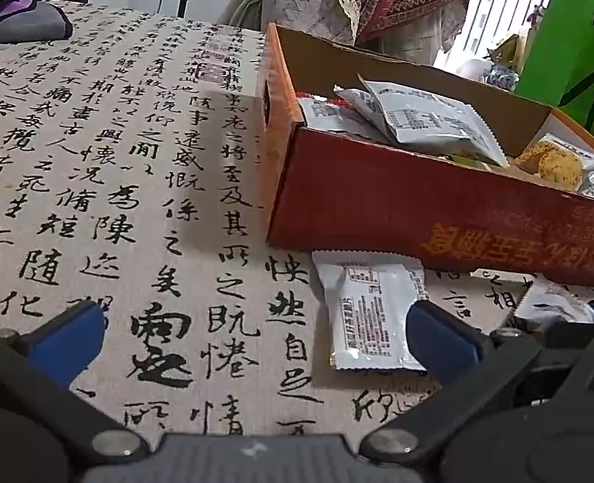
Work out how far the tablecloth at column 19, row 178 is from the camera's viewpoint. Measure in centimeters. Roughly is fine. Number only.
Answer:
23
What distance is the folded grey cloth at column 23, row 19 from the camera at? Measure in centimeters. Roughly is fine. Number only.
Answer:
41
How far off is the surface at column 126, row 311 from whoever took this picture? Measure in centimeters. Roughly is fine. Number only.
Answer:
19
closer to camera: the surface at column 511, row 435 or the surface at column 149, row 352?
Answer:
surface at column 511, row 435
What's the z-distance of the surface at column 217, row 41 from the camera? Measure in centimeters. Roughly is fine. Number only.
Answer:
55
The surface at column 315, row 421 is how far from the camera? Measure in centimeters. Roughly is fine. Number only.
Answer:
17
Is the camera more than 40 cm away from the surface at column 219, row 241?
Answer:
No
